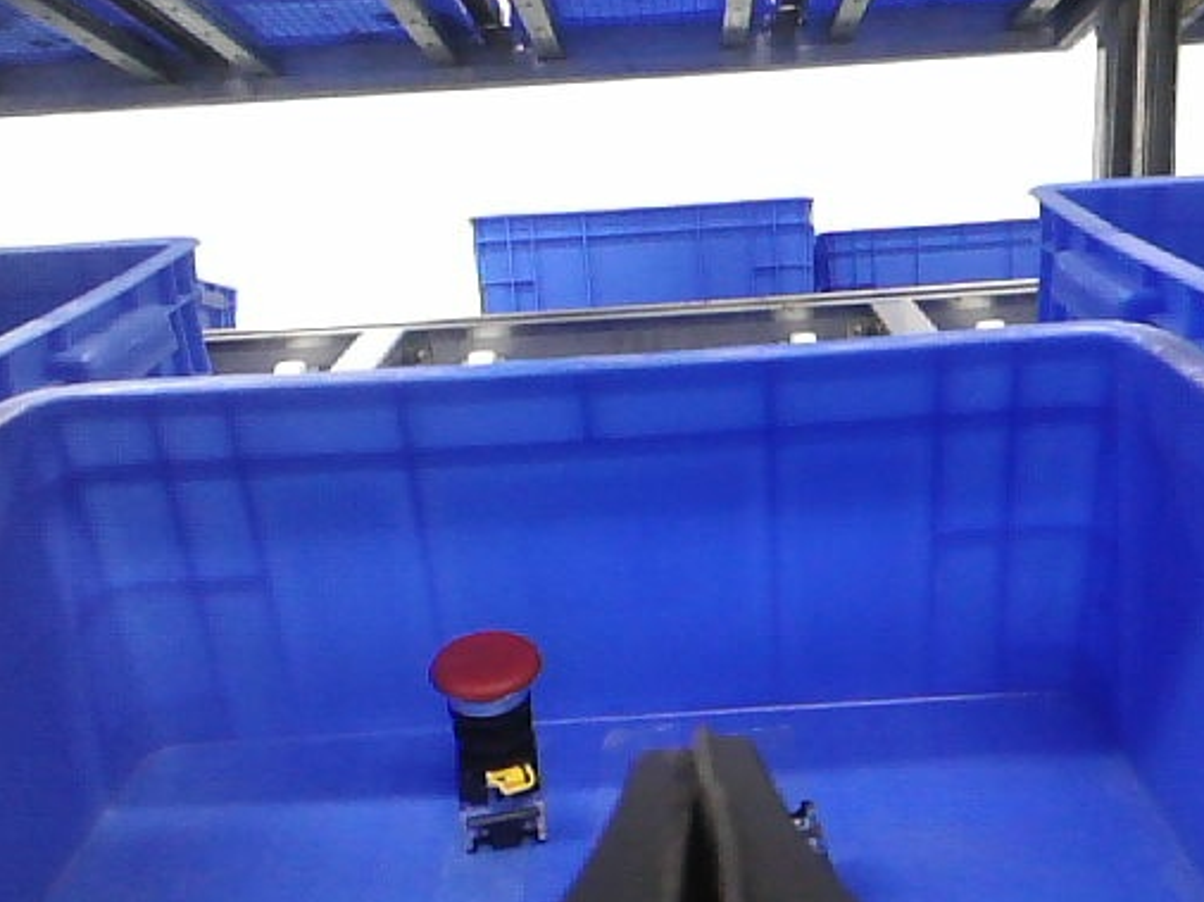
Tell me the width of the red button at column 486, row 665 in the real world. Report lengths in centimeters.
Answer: The width across the red button at column 486, row 665 works out to 3.8 centimeters.
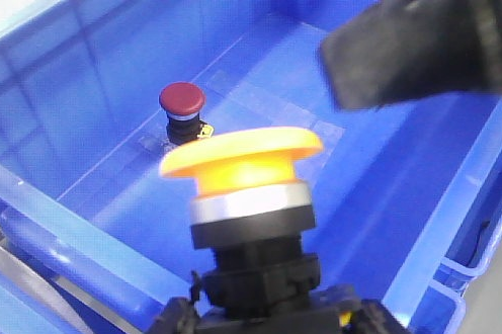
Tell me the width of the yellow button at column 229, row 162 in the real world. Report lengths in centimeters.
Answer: The width across the yellow button at column 229, row 162 works out to 1.2 centimeters.
